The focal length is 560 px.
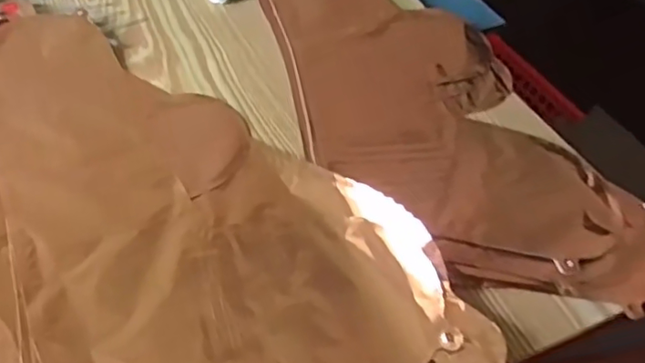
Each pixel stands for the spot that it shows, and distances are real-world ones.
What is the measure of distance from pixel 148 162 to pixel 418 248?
20.3 cm

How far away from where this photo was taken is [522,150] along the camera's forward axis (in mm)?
517

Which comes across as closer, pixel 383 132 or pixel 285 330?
pixel 285 330

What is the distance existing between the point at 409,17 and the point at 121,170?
34.6cm

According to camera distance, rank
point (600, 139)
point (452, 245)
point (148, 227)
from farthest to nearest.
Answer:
1. point (600, 139)
2. point (452, 245)
3. point (148, 227)

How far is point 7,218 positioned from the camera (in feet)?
1.203

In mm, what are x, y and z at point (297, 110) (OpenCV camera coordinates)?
(-23, -61, 490)

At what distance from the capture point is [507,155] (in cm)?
51.2

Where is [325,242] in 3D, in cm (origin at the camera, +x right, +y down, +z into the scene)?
(0.0, 4.2, 41.4)

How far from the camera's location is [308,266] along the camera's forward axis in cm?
40.1

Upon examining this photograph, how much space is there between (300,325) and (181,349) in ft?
0.253

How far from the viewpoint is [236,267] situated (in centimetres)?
38.8

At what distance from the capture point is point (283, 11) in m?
0.567

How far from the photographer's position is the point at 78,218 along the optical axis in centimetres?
38.3

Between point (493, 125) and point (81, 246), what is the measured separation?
35.9 cm

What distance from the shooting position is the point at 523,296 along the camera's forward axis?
0.432 meters

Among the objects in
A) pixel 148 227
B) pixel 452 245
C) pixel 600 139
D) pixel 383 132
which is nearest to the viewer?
pixel 148 227

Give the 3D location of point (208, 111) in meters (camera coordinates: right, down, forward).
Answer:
(-0.097, -0.059, 0.466)

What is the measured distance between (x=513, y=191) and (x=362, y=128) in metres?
0.125

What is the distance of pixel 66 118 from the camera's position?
1.415 feet

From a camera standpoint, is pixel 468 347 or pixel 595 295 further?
pixel 595 295

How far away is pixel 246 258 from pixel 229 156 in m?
0.090

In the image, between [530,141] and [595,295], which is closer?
[595,295]
